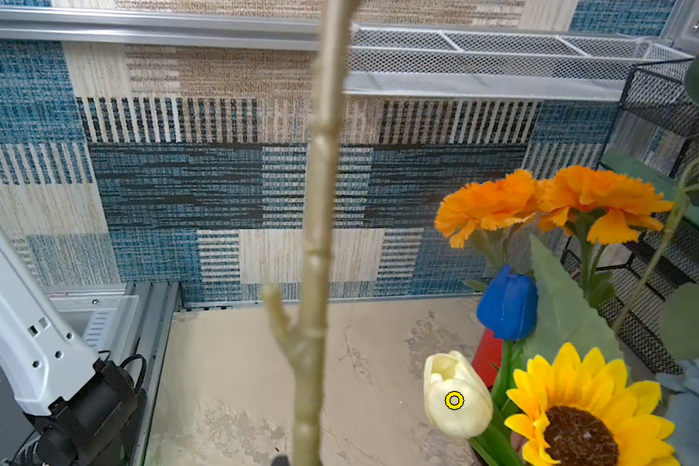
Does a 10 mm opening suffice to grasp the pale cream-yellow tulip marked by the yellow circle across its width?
No.
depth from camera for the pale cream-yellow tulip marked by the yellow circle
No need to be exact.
208 mm.
